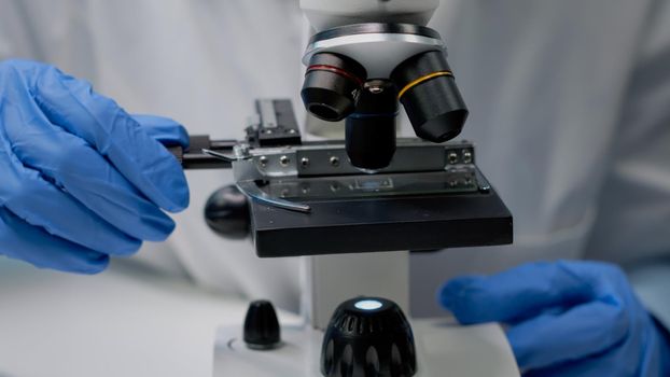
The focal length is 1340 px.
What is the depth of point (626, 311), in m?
0.566
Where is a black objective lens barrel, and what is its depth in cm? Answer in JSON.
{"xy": [431, 96], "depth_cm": 43.2}
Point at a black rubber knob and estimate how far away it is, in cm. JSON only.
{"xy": [228, 212], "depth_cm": 52.7}
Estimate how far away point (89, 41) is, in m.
0.644
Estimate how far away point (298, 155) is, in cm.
49.4
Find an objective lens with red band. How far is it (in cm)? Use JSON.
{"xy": [332, 86], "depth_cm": 42.9}
